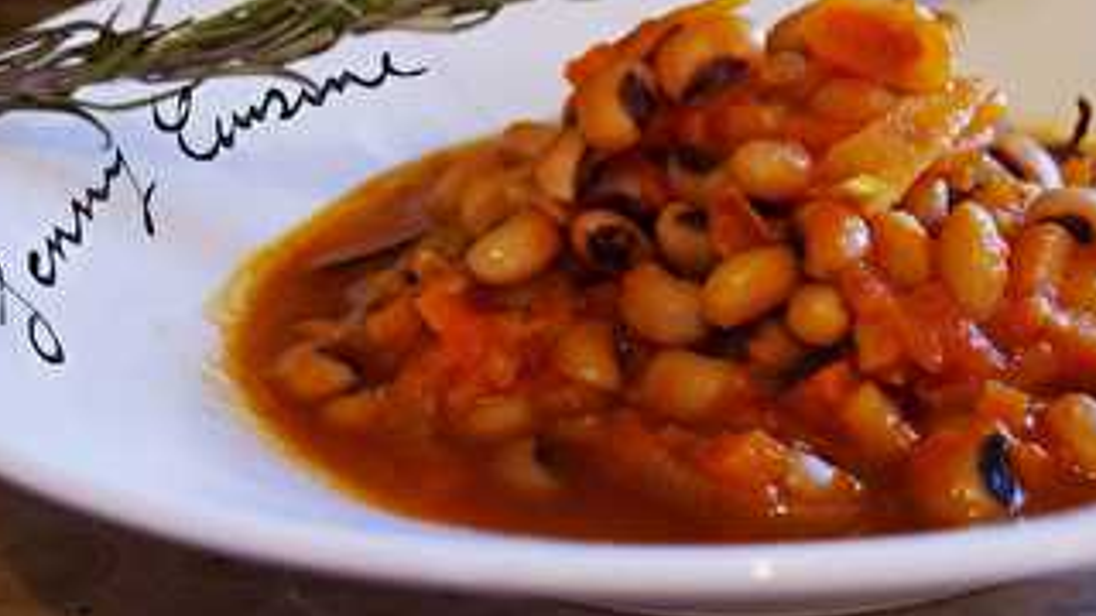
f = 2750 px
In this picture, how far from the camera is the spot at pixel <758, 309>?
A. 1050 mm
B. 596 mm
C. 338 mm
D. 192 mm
C.

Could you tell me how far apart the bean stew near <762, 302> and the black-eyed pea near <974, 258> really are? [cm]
2.7 cm

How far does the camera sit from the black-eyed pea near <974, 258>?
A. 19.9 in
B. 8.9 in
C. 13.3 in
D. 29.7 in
C.

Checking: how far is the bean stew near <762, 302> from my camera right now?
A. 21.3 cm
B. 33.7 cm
B.

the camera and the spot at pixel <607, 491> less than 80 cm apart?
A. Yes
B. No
A.

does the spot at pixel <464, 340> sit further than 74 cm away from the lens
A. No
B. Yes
A.

